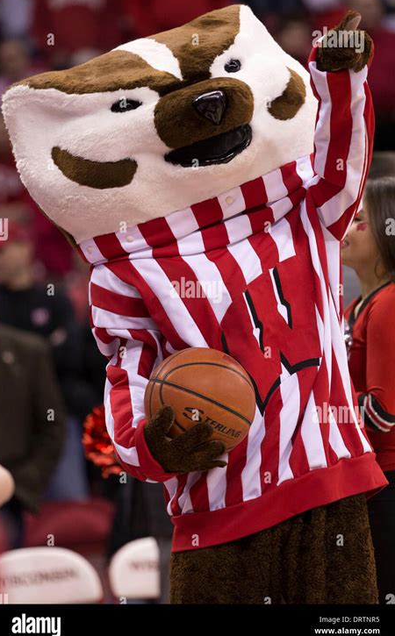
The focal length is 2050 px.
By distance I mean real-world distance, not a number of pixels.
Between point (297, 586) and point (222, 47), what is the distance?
1.11 meters

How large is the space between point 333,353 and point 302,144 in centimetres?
44

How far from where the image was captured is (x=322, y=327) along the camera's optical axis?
418cm

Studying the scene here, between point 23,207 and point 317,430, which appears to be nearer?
point 317,430

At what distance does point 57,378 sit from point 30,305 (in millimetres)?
329

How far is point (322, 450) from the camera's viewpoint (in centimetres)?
407

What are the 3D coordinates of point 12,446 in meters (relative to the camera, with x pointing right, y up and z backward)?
(-0.70, -0.48, -7.74)

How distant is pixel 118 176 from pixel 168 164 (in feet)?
0.34

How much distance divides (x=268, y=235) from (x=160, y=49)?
0.45 m

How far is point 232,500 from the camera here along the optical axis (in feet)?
13.4

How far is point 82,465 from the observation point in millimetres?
8956

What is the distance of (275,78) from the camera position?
13.8 ft

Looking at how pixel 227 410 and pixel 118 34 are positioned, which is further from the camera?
pixel 118 34

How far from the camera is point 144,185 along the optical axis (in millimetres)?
4135

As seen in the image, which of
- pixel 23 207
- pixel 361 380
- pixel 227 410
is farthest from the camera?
pixel 23 207

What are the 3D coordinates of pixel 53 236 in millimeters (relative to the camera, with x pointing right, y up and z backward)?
(-693, 394, -9914)

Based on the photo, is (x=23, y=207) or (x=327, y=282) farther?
(x=23, y=207)

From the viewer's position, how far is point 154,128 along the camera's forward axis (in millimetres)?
4087

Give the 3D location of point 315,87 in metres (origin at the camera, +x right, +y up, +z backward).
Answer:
(0.23, 0.45, -4.02)

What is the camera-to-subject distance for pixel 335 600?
13.3 feet

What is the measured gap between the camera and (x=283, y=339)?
4.11 meters

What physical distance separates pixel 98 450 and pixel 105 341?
863mm

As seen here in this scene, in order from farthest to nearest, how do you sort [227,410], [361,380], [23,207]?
1. [23,207]
2. [361,380]
3. [227,410]
